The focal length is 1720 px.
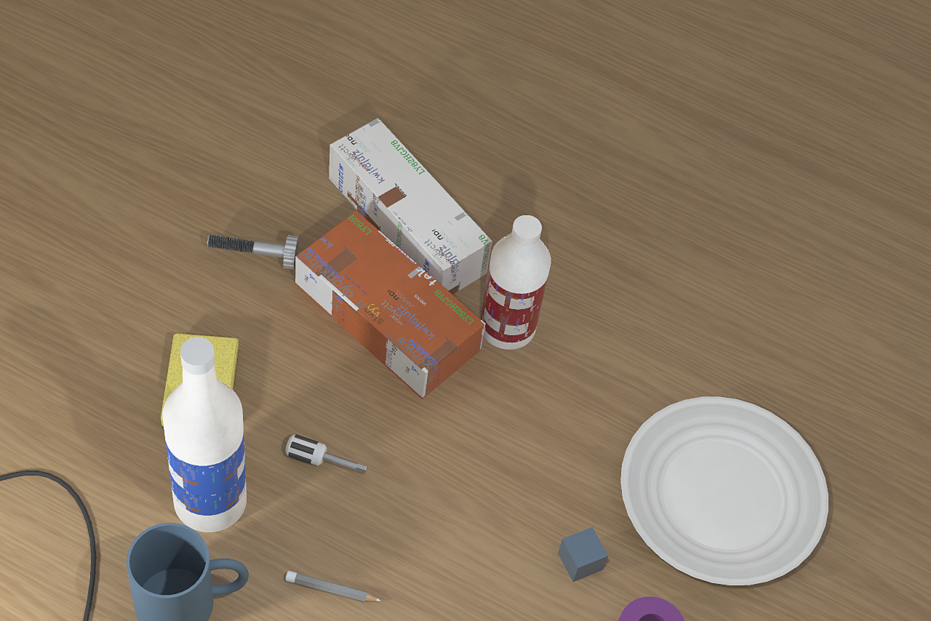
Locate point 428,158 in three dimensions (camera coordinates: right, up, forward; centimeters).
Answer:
(-4.5, 18.3, 207.3)

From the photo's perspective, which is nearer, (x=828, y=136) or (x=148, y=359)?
(x=148, y=359)

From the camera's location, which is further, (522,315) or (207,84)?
(207,84)

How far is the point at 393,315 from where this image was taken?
6.163 feet

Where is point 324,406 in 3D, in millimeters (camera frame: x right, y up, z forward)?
(-154, -105, 1877)

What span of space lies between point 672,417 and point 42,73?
2.849 feet

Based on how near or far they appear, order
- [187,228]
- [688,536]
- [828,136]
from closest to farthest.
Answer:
[688,536]
[187,228]
[828,136]

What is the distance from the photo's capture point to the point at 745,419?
6.225ft

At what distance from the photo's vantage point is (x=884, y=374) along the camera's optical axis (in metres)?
1.96

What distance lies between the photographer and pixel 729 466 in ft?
6.16

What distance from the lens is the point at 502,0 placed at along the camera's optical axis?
2.22 metres

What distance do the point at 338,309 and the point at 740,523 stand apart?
49.6 centimetres

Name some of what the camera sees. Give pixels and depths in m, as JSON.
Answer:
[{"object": "box", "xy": [409, 206], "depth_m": 1.949}, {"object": "mug", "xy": [174, 571], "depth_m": 1.755}]

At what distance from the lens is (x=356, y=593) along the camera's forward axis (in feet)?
5.75

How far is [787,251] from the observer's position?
204.3 cm

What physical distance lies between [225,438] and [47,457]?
0.926ft

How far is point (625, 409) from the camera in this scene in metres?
1.91

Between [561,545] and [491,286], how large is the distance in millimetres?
289
